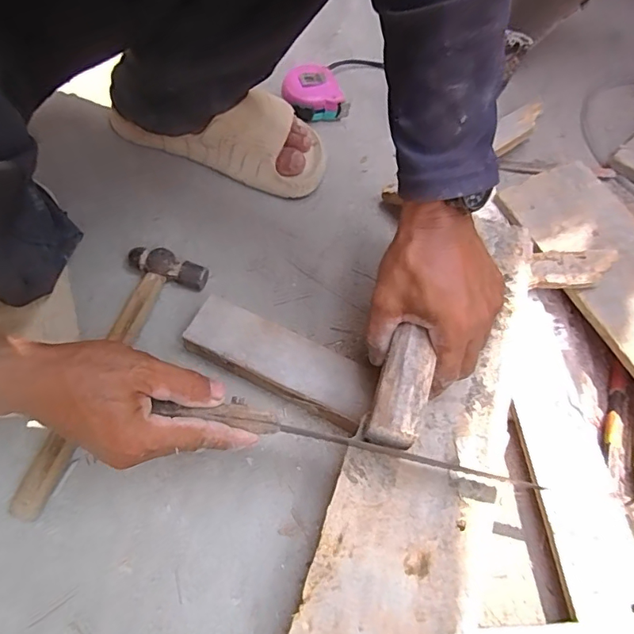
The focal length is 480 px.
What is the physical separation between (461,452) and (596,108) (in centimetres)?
61.4

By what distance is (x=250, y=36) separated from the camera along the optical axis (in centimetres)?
47.4

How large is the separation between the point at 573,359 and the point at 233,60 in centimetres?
47.4

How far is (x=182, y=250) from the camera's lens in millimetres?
566

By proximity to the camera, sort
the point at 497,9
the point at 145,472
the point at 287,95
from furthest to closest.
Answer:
the point at 287,95, the point at 145,472, the point at 497,9

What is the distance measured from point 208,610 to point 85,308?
32.3 cm

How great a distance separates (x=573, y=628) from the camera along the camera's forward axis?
40.7 cm

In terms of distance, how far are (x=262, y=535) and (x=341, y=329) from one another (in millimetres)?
223

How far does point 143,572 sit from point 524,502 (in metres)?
0.35

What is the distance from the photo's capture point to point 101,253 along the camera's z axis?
53.4cm

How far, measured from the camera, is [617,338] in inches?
19.48

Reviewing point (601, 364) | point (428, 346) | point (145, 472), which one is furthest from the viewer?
point (601, 364)

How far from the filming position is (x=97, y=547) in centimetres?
40.0

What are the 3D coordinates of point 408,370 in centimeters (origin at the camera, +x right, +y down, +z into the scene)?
(6.8, 4.0, 36.4)

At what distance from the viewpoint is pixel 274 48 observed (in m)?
0.50

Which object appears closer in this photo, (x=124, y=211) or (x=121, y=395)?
(x=121, y=395)

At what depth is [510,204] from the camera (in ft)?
1.92

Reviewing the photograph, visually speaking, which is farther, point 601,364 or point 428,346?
point 601,364

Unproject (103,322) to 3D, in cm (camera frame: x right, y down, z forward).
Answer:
(-23.4, 0.5, 50.8)

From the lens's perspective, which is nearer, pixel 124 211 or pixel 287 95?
pixel 124 211

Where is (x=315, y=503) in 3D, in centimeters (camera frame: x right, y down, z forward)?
(-0.3, 17.3, 44.1)

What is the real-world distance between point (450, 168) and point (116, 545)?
0.41 metres

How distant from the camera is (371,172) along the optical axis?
641 millimetres
